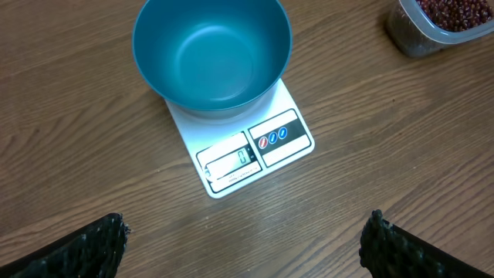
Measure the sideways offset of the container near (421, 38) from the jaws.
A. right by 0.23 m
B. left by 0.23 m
A
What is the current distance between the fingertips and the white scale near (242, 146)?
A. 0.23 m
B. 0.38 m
A
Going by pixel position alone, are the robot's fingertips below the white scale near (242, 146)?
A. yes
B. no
A
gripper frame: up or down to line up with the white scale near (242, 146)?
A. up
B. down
B
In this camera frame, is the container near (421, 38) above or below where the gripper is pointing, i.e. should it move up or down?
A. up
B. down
A
